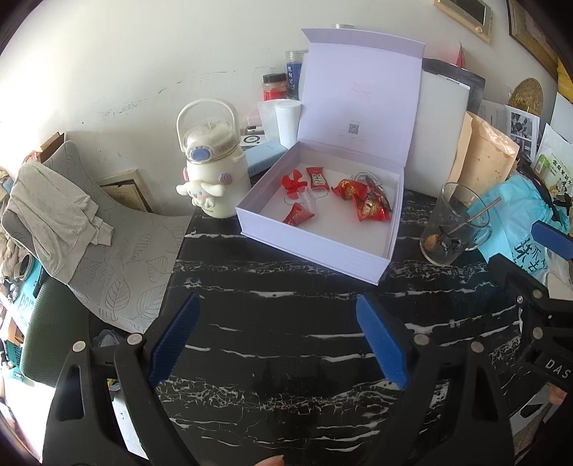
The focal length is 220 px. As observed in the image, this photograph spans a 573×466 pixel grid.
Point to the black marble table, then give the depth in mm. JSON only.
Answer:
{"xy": [272, 344], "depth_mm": 241}

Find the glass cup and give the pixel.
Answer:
[453, 226]

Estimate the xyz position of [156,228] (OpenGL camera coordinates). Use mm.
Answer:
(-480, 8, -767)

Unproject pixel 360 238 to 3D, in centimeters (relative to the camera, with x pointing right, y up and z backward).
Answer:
(12.6, -1.3, -32.6)

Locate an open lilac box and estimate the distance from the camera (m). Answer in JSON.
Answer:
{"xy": [315, 247], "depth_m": 0.285}

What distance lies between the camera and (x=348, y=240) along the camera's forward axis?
0.327m

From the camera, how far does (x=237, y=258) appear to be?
1.066 ft

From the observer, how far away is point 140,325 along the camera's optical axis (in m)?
0.529

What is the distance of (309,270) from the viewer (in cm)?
30.3

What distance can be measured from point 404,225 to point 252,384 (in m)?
0.337

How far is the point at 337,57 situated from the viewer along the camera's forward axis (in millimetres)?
316

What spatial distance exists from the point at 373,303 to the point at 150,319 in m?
0.666

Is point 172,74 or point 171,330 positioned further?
point 172,74

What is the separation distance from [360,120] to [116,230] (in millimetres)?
885

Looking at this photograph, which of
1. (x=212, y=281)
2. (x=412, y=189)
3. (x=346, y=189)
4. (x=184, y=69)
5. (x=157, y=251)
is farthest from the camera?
(x=157, y=251)

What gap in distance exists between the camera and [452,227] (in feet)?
0.715

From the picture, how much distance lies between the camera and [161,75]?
465 mm

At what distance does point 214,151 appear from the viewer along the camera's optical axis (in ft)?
0.885

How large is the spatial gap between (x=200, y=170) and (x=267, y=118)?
0.828ft

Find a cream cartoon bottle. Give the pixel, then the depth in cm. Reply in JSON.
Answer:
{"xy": [211, 165], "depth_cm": 28.9}

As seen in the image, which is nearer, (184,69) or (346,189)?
(346,189)
